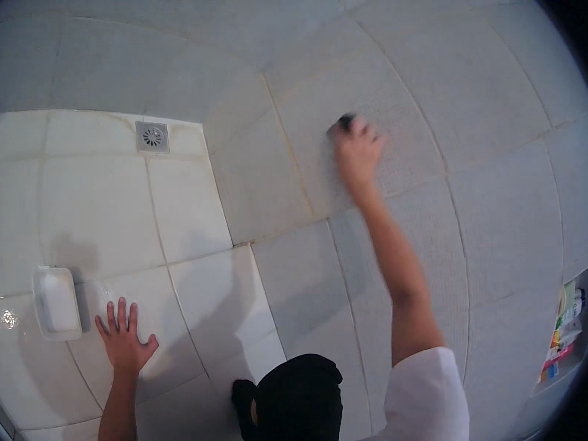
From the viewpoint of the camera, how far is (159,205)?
0.500 metres

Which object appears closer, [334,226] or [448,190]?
[448,190]

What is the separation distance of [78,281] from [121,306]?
0.112m

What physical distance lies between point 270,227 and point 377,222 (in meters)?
0.296

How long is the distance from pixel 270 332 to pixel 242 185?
0.469 m

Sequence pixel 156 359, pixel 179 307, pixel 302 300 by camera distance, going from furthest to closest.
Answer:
1. pixel 302 300
2. pixel 179 307
3. pixel 156 359

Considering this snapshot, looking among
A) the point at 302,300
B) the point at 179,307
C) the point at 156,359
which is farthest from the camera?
the point at 302,300

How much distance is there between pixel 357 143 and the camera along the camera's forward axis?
378 mm

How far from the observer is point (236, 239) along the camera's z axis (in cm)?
65.7

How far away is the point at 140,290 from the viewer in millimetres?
404

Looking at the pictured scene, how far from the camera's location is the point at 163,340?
39.7cm

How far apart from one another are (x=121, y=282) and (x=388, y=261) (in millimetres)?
531

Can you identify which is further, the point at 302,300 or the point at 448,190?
the point at 302,300

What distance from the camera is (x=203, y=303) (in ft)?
1.722

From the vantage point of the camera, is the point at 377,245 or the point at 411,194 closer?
the point at 377,245

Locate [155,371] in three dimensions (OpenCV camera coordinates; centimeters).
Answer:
(-29.1, 34.1, 34.2)

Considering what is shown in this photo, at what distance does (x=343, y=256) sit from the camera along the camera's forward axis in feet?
1.822

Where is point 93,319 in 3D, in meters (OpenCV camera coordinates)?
(-0.402, 0.210, 0.287)

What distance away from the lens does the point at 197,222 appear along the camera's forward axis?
0.583 metres

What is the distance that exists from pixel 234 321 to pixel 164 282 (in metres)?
0.232

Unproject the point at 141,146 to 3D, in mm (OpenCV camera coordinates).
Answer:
(-419, -208, 496)

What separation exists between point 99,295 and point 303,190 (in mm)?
517

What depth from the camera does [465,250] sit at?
14.94 inches
